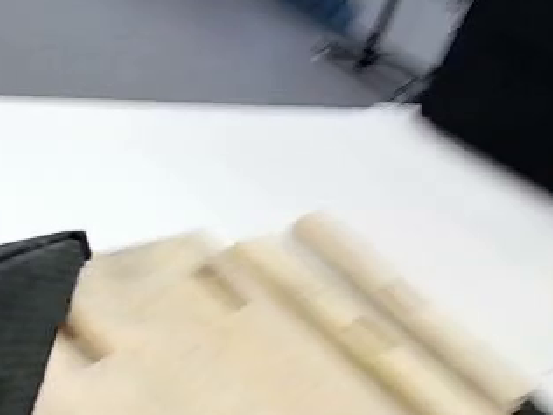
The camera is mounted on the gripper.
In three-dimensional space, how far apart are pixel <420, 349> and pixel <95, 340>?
Approximately 20.1 cm.
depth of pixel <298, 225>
Roughly 45.0 cm from the viewpoint.
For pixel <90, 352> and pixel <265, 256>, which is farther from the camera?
Pixel <265, 256> is the farther one.
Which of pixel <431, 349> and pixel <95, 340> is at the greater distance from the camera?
The farther one is pixel <431, 349>.
